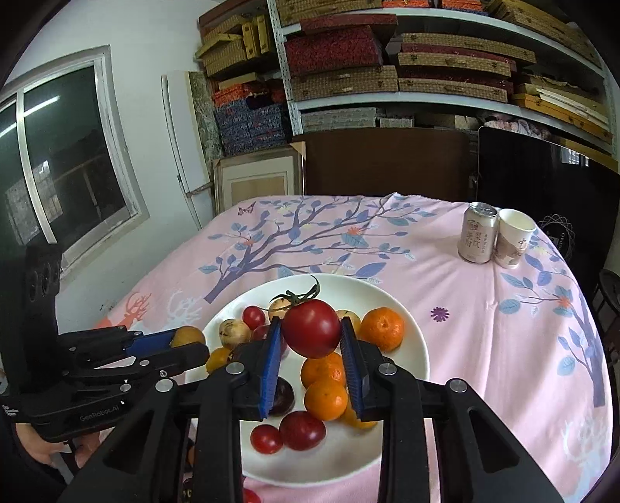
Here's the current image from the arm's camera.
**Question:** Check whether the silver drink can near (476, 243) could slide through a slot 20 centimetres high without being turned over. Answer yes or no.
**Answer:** yes

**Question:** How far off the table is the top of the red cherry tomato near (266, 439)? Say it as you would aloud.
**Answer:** three centimetres

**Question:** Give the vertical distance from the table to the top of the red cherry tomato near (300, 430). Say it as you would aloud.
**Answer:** four centimetres

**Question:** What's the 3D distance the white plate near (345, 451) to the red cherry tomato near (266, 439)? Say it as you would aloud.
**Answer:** seven centimetres

